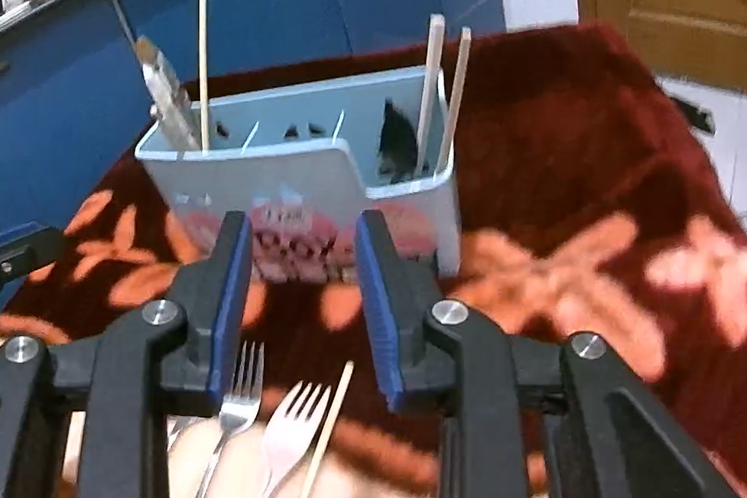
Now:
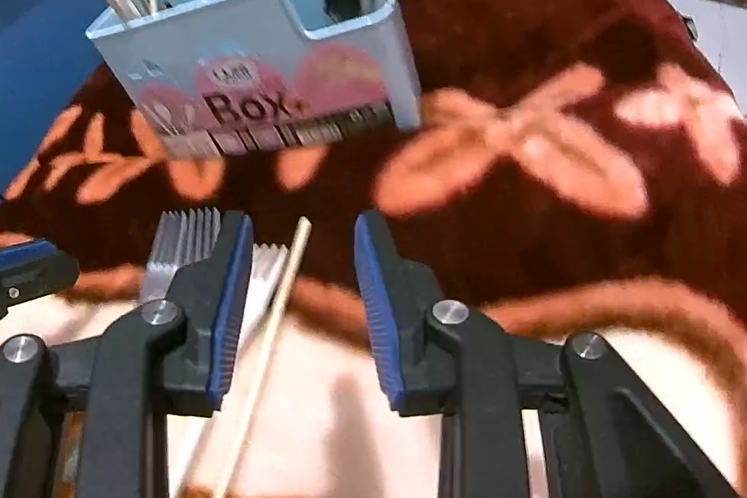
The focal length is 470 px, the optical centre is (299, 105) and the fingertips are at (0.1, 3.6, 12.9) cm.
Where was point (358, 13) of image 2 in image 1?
[415, 168]
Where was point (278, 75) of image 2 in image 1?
[332, 222]
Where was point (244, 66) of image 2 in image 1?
[299, 212]
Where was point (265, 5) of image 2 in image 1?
[330, 162]
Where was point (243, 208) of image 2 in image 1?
[284, 343]
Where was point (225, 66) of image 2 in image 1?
[281, 209]
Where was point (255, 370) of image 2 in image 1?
out of view
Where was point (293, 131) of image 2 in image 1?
[339, 269]
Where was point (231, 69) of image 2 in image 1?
[286, 213]
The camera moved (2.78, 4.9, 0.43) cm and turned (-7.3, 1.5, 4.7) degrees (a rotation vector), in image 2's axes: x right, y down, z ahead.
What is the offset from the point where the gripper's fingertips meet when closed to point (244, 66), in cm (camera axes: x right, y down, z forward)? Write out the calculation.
Match in image 1: (299, 212)
Lens distortion: small
Corrected for the turn = (299, 212) rotated by (7.3, -1.5, -4.7) degrees = (293, 151)
Parallax in y = 151 - 66 = 85 px
Pixels from centre = 151 - 105 = 46 px
Depth = (focal length × move down - pixels from centre × move ahead) / parallax = (470 × 4.9 - 46 × 0.43) / 85 = (2303 - 19.78) / 85 = 2283.22 / 85 = 26.9 cm
Right of the camera = (x - centre x) × depth / focal length = (244 - 299) × 26.9 / 470 = -3.1 cm
Down from the camera = (y - centre y) × depth / focal length = (66 - 105) × 26.9 / 470 = -2.2 cm
Offset = (right, down, depth) - fingertips = (-3.1, -2.2, 26.9) - (0.1, 3.6, 12.9) = (-3.2, -5.8, 14.0) cm
If I closed now, would that point be between the fingertips? no
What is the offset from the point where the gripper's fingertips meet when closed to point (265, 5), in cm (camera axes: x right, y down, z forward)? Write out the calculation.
Match in image 1: (330, 162)
Lens distortion: small
Corrected for the turn = (330, 162) rotated by (7.3, -1.5, -4.7) degrees = (320, 100)
Parallax in y = 100 - 5 = 95 px
Pixels from centre = 100 - 105 = -5 px
Depth = (focal length × move down - pixels from centre × move ahead) / parallax = (470 × 4.9 - (-5) × 0.43) / 95 = (2303 - (-2.15)) / 95 = 2305.15 / 95 = 24.3 cm
Right of the camera = (x - centre x) × depth / focal length = (265 - 299) × 24.3 / 470 = -1.8 cm
Down from the camera = (y - centre y) × depth / focal length = (5 - 105) × 24.3 / 470 = -5.2 cm
Offset = (right, down, depth) - fingertips = (-1.8, -5.2, 24.3) - (0.1, 3.6, 12.9) = (-1.9, -8.8, 11.4) cm
If I closed now, would that point be between the fingertips? no
